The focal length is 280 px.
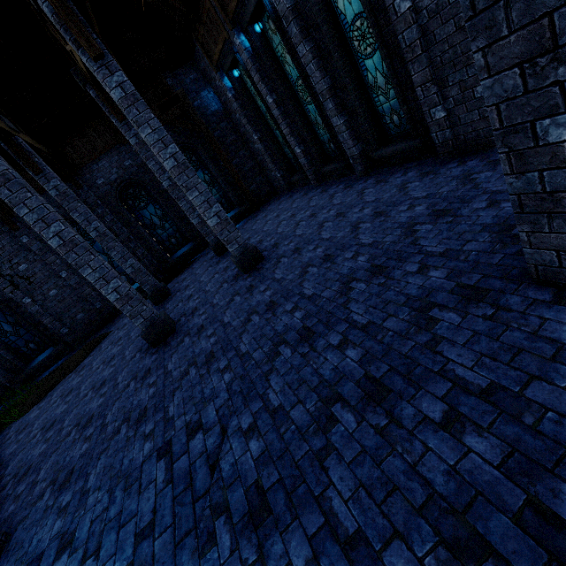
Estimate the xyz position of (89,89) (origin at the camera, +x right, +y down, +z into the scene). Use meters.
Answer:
(-6.09, -6.09, 8.92)

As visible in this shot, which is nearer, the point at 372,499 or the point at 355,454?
the point at 372,499

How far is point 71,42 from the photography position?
222 inches

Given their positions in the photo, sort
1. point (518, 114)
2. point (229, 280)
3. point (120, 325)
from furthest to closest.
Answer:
point (120, 325) > point (229, 280) > point (518, 114)

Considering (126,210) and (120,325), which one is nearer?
(120,325)

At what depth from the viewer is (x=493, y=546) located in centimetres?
161

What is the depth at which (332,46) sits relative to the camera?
6.88 meters

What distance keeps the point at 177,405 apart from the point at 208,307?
320cm

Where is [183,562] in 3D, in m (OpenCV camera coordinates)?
(-0.90, 2.51, 2.55)

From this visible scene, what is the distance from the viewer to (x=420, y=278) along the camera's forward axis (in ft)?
12.2

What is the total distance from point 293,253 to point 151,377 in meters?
4.24

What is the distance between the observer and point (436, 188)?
5.43 metres

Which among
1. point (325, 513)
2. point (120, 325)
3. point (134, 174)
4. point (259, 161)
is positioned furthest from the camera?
point (259, 161)

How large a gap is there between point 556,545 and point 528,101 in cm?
262

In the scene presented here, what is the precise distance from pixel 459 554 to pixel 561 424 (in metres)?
1.05

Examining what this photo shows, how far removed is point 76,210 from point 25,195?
4.00 metres

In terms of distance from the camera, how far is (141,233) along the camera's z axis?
43.8 feet

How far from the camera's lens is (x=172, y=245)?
1459cm

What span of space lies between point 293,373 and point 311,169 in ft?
31.1

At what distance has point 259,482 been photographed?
272 centimetres

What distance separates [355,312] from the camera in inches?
153

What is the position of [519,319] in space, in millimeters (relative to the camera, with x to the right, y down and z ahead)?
(2119, 329, 2535)
